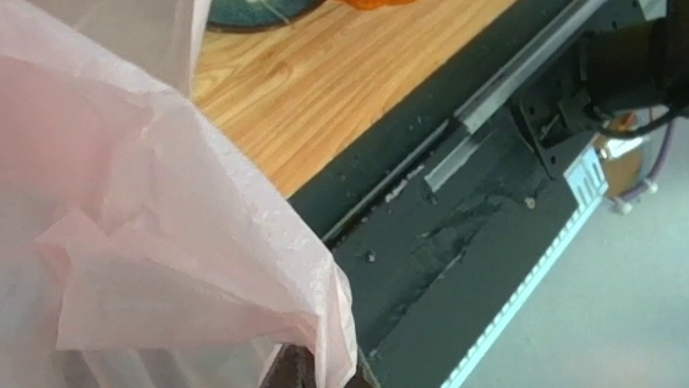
1. Would you say the surface at (299, 324) lies more than 16 centimetres from where the camera is?
No.
2. Of the surface at (621, 310) and the surface at (391, 91), which has the smaller depth?
Of the surface at (621, 310) and the surface at (391, 91), the one in front from the camera's view is the surface at (391, 91).
3. So how far away from us is the surface at (481, 55) in this picture?
In camera coordinates, the surface at (481, 55) has a depth of 54.9 centimetres.
